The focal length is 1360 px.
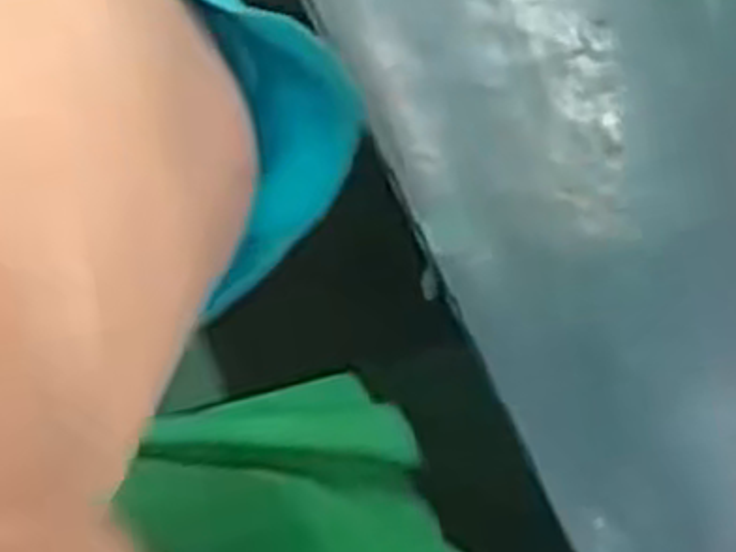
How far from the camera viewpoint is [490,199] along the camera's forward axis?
399 millimetres

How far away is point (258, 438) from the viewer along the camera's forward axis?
0.52 m

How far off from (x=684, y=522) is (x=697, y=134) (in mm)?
111

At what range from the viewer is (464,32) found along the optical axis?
1.343 feet

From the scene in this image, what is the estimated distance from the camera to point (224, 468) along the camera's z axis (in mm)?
498

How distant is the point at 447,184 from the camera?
1.319 ft

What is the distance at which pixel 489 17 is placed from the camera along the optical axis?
40.9 centimetres

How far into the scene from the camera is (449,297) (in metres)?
0.40

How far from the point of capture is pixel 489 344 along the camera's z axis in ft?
1.29

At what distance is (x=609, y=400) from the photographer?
1.268 feet

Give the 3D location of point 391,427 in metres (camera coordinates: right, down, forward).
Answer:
(0.010, 0.057, 0.529)

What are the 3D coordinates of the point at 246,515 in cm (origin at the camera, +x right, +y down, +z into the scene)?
(-3.8, 7.7, 46.2)

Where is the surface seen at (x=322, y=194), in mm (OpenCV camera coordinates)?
(-9, -18, 295)

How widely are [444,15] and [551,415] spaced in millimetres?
124
